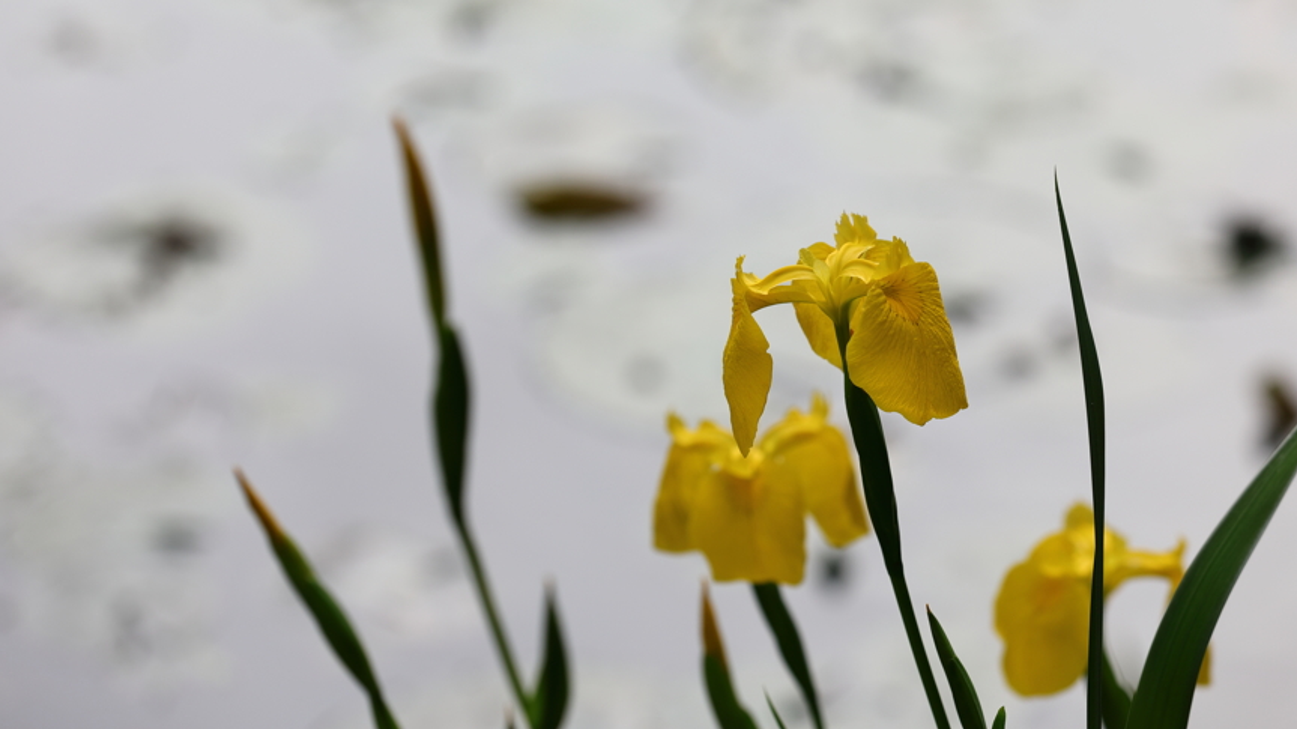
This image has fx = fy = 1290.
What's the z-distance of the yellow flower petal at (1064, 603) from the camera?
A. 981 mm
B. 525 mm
B
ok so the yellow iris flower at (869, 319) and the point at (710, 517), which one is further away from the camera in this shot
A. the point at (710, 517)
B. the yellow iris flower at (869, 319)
A
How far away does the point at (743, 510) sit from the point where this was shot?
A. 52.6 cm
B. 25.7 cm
A
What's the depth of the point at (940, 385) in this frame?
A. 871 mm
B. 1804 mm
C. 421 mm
C
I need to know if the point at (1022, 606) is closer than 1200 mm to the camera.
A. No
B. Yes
B
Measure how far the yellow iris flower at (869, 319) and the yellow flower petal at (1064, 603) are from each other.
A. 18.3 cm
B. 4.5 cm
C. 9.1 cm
A
